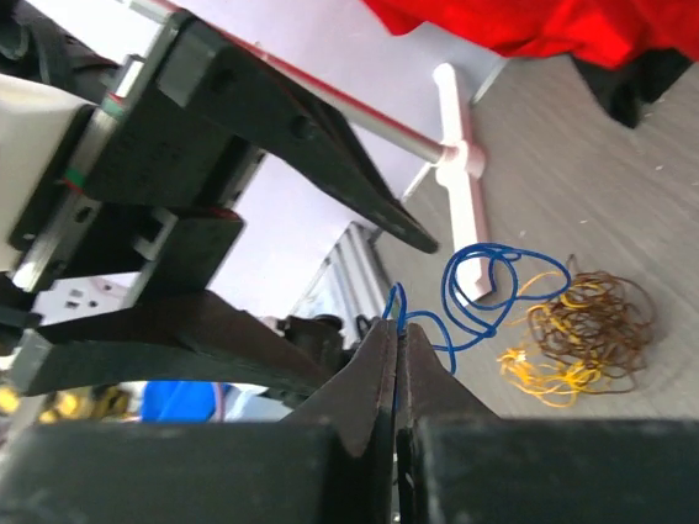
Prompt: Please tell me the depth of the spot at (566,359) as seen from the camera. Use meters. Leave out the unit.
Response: 0.402

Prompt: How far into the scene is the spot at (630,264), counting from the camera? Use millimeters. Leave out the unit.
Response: 385

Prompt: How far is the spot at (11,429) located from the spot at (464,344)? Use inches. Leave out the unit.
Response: 28.1

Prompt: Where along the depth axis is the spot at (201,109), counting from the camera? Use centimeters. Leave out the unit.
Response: 15.5

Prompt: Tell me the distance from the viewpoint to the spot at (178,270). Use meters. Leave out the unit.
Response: 0.225

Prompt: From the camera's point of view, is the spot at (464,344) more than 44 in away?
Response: no

